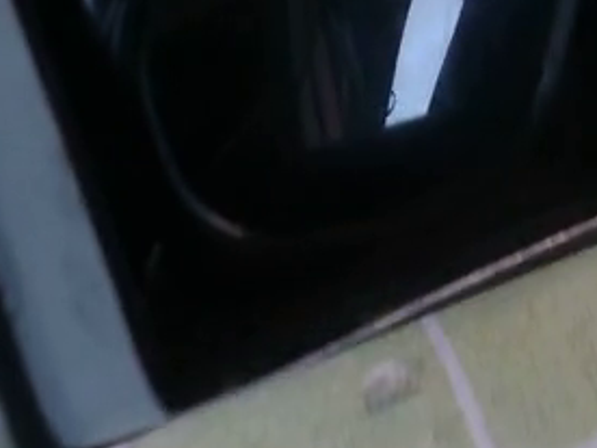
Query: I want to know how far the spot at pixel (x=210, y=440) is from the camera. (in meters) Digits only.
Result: 0.159
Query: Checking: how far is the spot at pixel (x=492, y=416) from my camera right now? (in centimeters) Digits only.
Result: 17.1
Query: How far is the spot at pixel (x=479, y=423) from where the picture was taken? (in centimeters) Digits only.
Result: 17.0
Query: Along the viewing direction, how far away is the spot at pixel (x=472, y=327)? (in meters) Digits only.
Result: 0.174
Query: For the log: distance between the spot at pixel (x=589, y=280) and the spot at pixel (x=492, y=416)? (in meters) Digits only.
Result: 0.026
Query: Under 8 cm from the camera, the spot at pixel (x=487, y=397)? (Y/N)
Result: N.
